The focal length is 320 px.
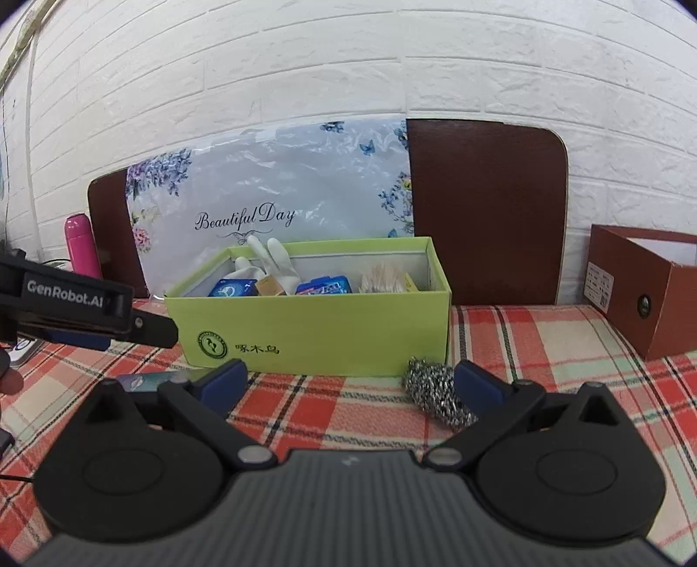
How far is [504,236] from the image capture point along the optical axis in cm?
37.7

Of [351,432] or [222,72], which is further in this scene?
[222,72]

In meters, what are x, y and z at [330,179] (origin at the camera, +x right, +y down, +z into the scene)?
(-0.025, -0.132, 0.396)

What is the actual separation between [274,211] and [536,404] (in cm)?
40.7

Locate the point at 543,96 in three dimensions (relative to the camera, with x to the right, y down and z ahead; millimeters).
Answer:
(257, -248, 319)

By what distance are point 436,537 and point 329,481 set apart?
0.02 meters

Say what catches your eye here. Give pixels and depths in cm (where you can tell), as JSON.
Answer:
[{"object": "scourer", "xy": [436, 388], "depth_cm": 23.0}, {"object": "brown box", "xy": [645, 297]}]

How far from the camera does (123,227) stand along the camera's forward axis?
49.4 cm

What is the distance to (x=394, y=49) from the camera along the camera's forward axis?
339 mm

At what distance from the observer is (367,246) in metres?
0.40

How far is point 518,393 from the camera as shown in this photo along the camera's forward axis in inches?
3.12

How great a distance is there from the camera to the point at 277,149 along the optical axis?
39.6cm

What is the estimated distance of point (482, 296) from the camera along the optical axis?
41.2 cm

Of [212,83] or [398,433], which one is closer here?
[398,433]

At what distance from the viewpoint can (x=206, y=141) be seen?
43.1 centimetres

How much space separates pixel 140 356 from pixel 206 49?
463 mm

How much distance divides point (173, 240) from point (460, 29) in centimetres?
53.8
